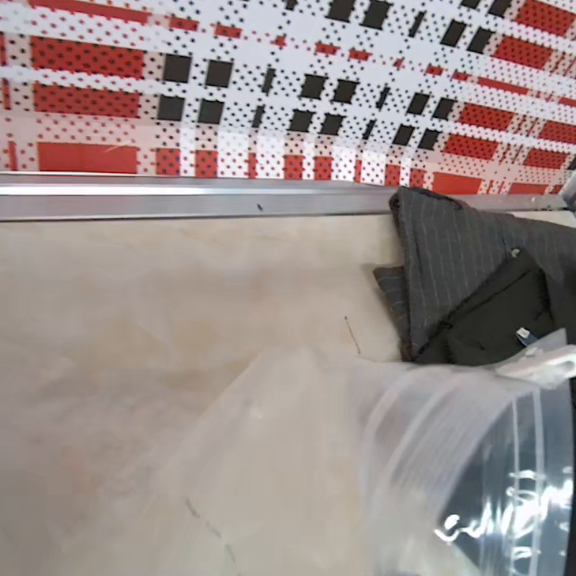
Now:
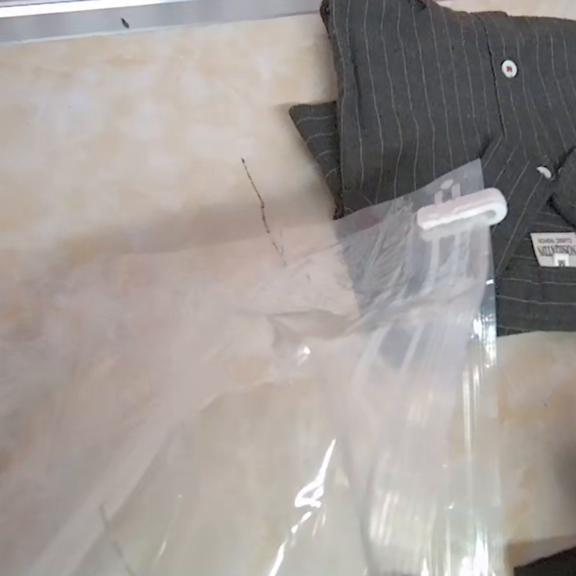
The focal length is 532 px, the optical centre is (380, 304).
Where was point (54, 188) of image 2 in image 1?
[223, 324]
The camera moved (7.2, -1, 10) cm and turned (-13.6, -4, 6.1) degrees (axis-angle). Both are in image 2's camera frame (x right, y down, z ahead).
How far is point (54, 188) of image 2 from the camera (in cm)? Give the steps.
Match in image 1: (223, 324)
Lens distortion: small, but non-square pixels can throw off triangulation
Depth by eye: about 25.2 cm
